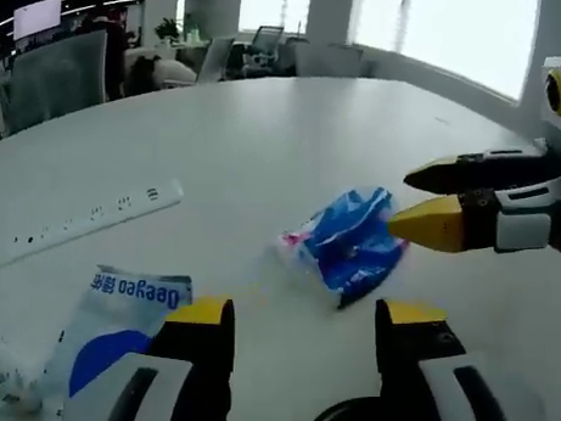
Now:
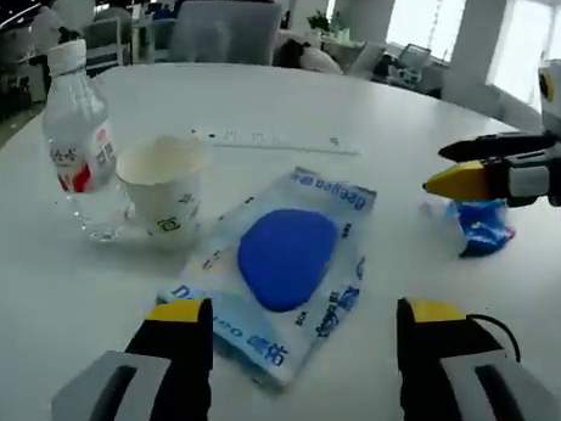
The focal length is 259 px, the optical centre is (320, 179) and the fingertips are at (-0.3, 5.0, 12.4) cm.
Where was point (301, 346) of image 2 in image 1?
out of view
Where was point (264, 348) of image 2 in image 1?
out of view
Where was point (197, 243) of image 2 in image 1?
[42, 402]
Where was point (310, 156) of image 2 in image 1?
[129, 227]
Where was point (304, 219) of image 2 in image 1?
[116, 345]
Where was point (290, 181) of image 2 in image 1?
[93, 293]
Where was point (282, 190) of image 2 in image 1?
[88, 309]
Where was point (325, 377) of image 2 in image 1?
out of view
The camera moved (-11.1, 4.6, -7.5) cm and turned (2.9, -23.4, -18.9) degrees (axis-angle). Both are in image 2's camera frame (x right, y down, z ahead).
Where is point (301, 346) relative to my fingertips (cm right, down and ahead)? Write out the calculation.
Same point in image 1: out of view, so can't triangulate
Depth ≈ 15.8 cm
Right of the camera ≈ -1.4 cm
Down from the camera ≈ 12.0 cm
Offset = (right, down, depth) - fingertips = (-1.4, 12.0, 15.8) - (-0.3, 5.0, 12.4) = (-1.1, 7.0, 3.4) cm
Would closing now pinch that exact spot? no
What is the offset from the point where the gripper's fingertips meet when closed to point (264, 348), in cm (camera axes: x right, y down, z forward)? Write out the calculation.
Same point in image 1: out of view, so can't triangulate
Depth ≈ 14.6 cm
Right of the camera ≈ -3.8 cm
Down from the camera ≈ 11.5 cm
Offset = (right, down, depth) - fingertips = (-3.8, 11.5, 14.6) - (-0.3, 5.0, 12.4) = (-3.5, 6.5, 2.2) cm
Would closing now pinch that exact spot? no
